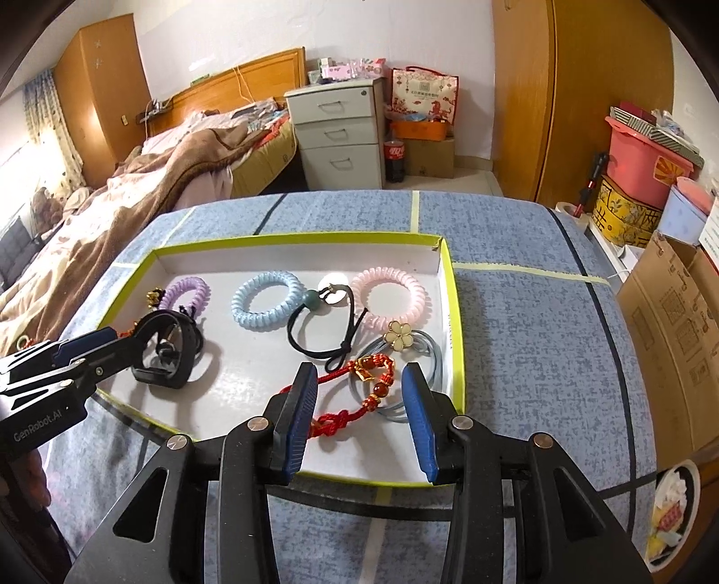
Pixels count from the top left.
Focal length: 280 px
Query: How big is the depth gap between point (198, 98) and point (241, 350)? Roughly is fine.
Result: Point (198, 98) sits deeper in the scene than point (241, 350), by 1.11 m.
Query: please estimate depth for point (254, 75)
Roughly is fine.
Result: The estimated depth of point (254, 75) from the camera is 1.15 m.
Query: In this picture, how far from the camera is point (342, 233)? Roughly is fine.
Result: The distance between the lens and point (342, 233) is 0.19 m.
Query: Can you tell how far point (477, 116) is from the camera? Roughly is fine.
Result: The depth of point (477, 116) is 1.21 m.
Query: How far is point (477, 116) located from point (254, 75)? Roughly is fine.
Result: The Euclidean distance from point (477, 116) to point (254, 75) measures 1.33 m.
Query: point (281, 390) further from lens than point (368, 132)
Write 1 for yes and 0 for no.
Result: 0
